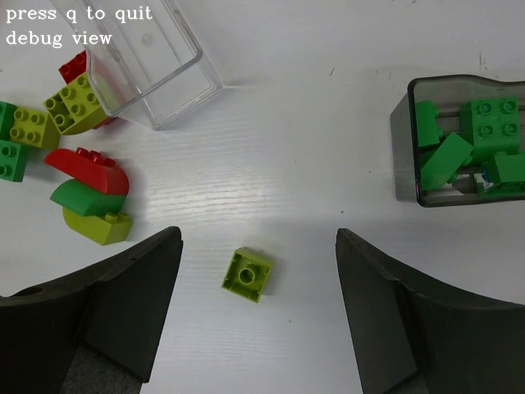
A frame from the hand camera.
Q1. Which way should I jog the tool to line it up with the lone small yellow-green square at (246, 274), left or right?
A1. Left.

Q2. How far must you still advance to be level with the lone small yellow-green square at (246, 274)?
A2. 4 cm.

